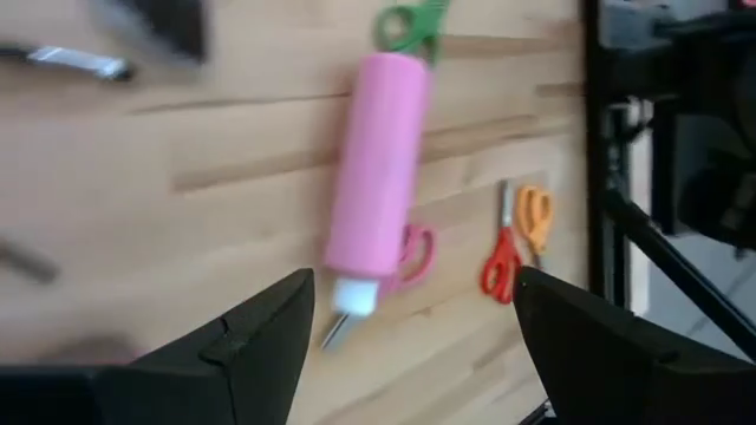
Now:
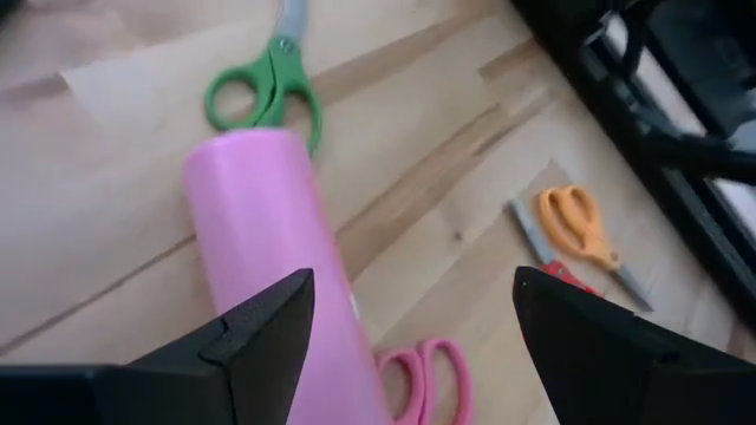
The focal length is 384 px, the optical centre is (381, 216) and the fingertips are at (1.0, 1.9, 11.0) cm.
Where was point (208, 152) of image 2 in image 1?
[381, 60]
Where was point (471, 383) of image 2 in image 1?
[434, 258]
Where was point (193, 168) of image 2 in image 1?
[369, 63]
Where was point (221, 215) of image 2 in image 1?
[372, 98]
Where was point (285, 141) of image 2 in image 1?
[422, 73]
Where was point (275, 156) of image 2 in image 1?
[414, 79]
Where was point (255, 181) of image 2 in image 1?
[401, 89]
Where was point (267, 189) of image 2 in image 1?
[404, 96]
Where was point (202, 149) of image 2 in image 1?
[382, 56]
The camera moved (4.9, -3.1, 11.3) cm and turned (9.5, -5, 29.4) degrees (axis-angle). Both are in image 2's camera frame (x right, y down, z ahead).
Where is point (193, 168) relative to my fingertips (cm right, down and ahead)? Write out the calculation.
Same point in image 1: (369, 63)
Lens distortion: small
Without the rotation = (369, 63) rotated by (-9.5, 5, -29.4) degrees = (347, 147)
Disparity in x = 347 - 193 = 154 px
Pixels from centre = 347 - 381 = -34 px
Depth = (focal length * move right - pixels from centre * move ahead) / disparity = (384 * 4.9 - (-34) * 11.3) / 154 = (1881.6 - (-384.2)) / 154 = 2265.8 / 154 = 14.7 cm
Right of the camera = (x - centre x) * depth / focal length = (193 - 381) * 14.7 / 384 = -7.2 cm
Down from the camera = (y - centre y) * depth / focal length = (168 - 216) * 14.7 / 384 = -1.8 cm
Offset = (right, down, depth) - fingertips = (-7.2, -1.8, 14.7) - (1.0, 1.9, 11.0) = (-8.2, -3.7, 3.7) cm
Is that point where the fingertips would close? no
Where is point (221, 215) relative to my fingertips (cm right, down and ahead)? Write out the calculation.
Same point in image 1: (372, 98)
Lens distortion: small
Without the rotation = (372, 98) rotated by (-9.5, 5, -29.4) degrees = (365, 173)
Disparity in x = 365 - 221 = 144 px
Pixels from centre = 365 - 381 = -16 px
Depth = (focal length * move right - pixels from centre * move ahead) / disparity = (384 * 4.9 - (-16) * 11.3) / 144 = (1881.6 - (-180.8)) / 144 = 2062.4 / 144 = 14.3 cm
Right of the camera = (x - centre x) * depth / focal length = (221 - 381) * 14.3 / 384 = -6.0 cm
Down from the camera = (y - centre y) * depth / focal length = (215 - 216) * 14.3 / 384 = 0.0 cm
Offset = (right, down, depth) - fingertips = (-6.0, 0.0, 14.3) - (1.0, 1.9, 11.0) = (-7.0, -1.9, 3.3) cm
Is that point where the fingertips would close? no
